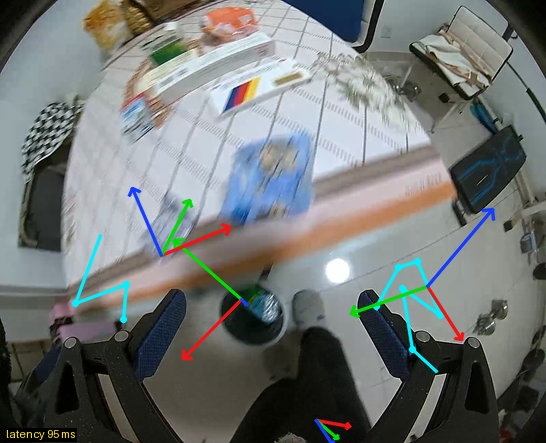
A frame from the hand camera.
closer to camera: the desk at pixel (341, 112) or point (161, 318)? point (161, 318)
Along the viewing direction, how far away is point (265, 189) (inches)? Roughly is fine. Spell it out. ten inches
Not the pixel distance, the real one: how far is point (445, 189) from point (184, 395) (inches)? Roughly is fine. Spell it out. fifty-eight inches
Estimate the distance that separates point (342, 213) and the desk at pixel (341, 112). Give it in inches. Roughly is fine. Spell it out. six inches
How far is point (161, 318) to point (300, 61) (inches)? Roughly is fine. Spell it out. sixteen inches
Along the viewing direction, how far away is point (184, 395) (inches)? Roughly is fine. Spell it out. thirty-six inches
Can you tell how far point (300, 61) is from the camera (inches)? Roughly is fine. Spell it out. eleven inches
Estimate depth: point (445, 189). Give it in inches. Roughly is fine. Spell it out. eight inches
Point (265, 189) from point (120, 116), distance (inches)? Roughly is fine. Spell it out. sixteen inches
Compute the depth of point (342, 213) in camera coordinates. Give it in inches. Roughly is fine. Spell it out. nine inches
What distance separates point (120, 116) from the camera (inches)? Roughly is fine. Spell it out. thirteen inches
